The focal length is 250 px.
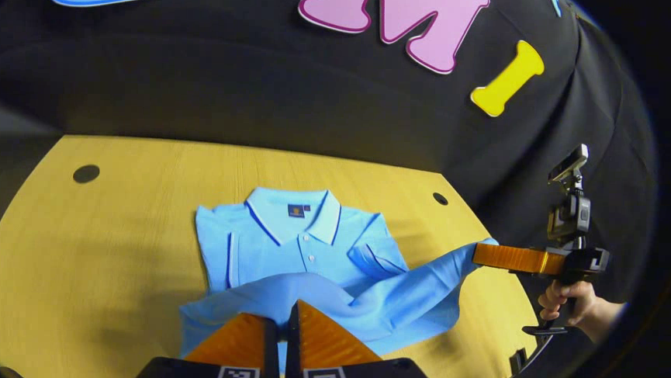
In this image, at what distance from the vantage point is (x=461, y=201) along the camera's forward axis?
0.773m

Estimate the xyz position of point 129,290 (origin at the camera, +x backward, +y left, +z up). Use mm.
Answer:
(-190, 227, -135)

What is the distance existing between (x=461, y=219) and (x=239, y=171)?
612 millimetres

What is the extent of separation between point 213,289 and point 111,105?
39.1 cm

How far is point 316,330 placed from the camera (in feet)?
0.344

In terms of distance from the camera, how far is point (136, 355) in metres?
0.134

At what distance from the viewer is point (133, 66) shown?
0.234 meters

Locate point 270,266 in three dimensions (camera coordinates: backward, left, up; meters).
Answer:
(-0.313, 0.084, -0.118)

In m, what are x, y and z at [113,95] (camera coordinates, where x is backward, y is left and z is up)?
(-0.263, 0.356, 0.184)

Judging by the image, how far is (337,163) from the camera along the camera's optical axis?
62.0 centimetres

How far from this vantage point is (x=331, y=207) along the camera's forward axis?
45.9 cm

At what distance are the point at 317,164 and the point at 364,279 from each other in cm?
33.0

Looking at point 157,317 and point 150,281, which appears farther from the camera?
point 150,281

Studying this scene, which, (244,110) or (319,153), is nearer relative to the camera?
(244,110)

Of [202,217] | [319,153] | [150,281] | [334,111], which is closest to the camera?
[150,281]

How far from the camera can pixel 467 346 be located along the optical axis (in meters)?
0.300

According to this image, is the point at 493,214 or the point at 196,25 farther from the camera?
the point at 493,214

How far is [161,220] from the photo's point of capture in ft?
0.963

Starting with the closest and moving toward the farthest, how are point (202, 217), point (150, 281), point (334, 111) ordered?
point (150, 281) → point (202, 217) → point (334, 111)

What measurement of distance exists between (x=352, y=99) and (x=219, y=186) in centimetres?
30.6

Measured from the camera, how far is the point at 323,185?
0.526 metres

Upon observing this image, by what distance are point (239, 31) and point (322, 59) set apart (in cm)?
14.0

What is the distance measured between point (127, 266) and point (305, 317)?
254mm
